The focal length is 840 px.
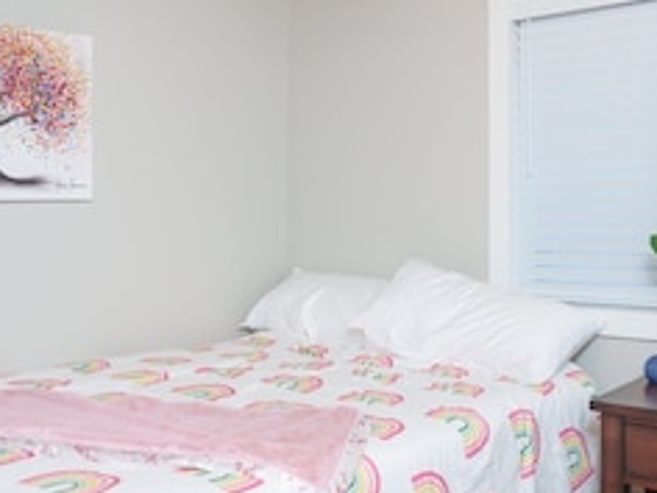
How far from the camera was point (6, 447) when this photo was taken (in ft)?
6.56

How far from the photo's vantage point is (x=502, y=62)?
329 cm

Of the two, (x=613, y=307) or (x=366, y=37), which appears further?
(x=366, y=37)

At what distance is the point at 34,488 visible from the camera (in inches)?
67.5

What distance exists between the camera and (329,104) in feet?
12.9

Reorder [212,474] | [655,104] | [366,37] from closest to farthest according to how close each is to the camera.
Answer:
[212,474], [655,104], [366,37]

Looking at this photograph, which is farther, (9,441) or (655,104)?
(655,104)

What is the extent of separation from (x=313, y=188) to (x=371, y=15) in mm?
832

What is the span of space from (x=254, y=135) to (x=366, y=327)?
1211 mm

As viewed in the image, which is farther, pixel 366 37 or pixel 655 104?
pixel 366 37

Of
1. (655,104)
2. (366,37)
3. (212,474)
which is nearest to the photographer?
(212,474)

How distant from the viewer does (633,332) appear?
297 centimetres

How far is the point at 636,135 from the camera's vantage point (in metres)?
3.03

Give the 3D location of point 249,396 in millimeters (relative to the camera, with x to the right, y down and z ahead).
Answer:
(-236, 458, 2562)

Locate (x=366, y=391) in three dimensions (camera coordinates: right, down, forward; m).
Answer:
(0.12, 0.45, 2.62)

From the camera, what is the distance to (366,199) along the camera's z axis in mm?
3776

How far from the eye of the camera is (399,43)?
3636 mm

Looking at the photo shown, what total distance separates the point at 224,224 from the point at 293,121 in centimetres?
65

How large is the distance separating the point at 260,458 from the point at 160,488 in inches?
9.6

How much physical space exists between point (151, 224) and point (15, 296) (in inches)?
25.5

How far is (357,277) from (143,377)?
48.7 inches

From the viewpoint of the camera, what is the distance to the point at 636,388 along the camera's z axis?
8.91 feet

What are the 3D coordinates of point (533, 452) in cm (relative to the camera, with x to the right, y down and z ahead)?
(62, 62, 251)
